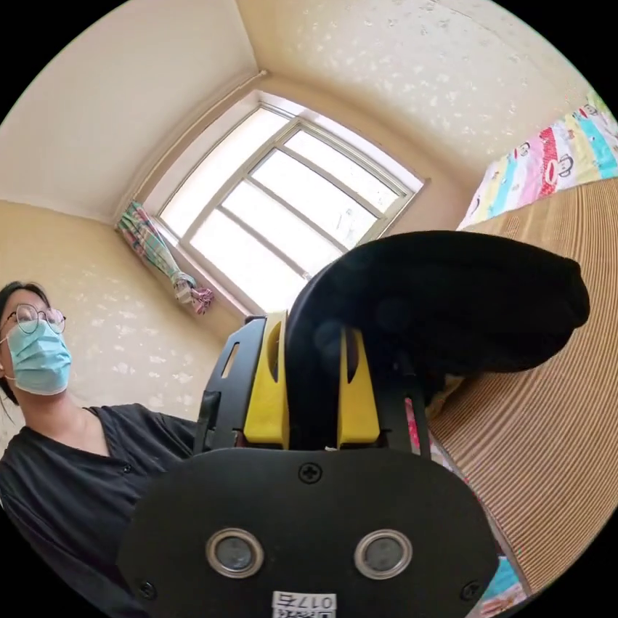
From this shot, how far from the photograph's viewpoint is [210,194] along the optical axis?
1579mm

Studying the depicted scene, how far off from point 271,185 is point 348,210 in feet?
2.26

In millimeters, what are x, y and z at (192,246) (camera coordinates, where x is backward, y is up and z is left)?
(-1598, 563, 1030)

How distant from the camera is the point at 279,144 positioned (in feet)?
4.86

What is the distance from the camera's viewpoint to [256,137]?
1.49m

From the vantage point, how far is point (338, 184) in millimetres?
1481

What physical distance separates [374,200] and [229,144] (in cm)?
147.2

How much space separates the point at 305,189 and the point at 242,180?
57.1cm

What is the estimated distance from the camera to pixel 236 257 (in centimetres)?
160.0

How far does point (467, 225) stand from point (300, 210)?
119.1cm

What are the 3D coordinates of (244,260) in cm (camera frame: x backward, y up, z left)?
(-159.6, 40.1, 52.8)

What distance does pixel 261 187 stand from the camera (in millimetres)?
1527

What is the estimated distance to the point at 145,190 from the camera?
135.7 cm

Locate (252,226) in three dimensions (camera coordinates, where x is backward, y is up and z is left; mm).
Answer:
(-1573, 685, 466)

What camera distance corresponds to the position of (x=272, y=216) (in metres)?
1.55

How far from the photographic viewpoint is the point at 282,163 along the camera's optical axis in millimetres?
1510

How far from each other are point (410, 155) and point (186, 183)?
2.02 m

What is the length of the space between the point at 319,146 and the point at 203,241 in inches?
52.21
